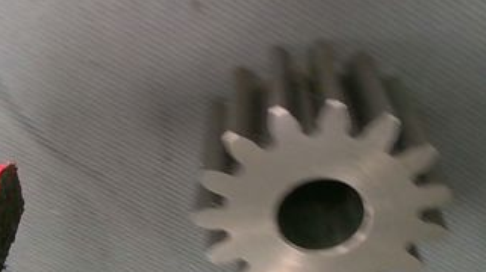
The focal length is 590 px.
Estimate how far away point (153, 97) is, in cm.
12.0
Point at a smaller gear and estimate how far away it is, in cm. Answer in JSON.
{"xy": [321, 203], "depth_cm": 10.7}
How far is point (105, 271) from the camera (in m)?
0.140
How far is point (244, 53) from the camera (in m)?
0.115
